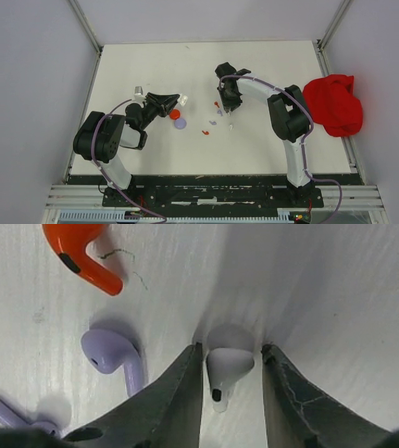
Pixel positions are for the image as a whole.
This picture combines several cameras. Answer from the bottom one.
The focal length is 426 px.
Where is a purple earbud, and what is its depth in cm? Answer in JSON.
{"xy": [113, 352], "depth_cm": 13.8}
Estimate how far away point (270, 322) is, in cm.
14.2
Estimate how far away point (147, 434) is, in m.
0.073
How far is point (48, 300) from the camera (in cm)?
13.8
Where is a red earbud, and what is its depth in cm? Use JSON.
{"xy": [77, 238], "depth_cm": 11.5}
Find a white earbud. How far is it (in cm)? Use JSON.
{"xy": [230, 360], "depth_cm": 14.2}
